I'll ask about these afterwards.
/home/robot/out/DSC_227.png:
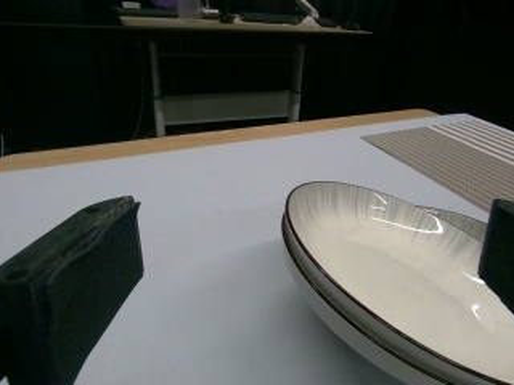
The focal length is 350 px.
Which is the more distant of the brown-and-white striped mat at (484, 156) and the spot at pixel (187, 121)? the spot at pixel (187, 121)
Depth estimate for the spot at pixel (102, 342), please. 22.1 centimeters
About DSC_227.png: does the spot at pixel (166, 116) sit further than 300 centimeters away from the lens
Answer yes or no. no
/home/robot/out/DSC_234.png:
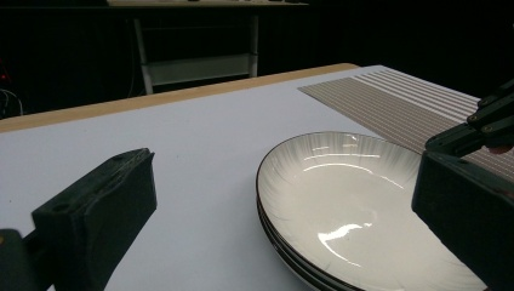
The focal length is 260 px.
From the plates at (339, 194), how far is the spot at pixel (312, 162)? 4.4 centimeters
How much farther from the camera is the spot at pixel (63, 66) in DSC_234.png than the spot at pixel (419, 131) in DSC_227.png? 80.6 centimeters
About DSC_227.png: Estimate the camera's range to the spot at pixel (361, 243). 27.7 centimeters
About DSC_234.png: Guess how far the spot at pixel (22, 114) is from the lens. 144.9 centimeters
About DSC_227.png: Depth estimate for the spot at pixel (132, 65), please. 161.9 centimeters
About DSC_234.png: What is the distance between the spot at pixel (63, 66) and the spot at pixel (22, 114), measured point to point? 37.8 centimeters
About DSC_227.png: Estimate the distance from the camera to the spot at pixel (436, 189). 40.6 centimeters
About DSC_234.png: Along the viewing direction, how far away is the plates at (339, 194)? 25.8 centimeters
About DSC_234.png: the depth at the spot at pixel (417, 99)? 49.7 centimeters
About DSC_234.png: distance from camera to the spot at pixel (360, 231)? 22.5 centimeters
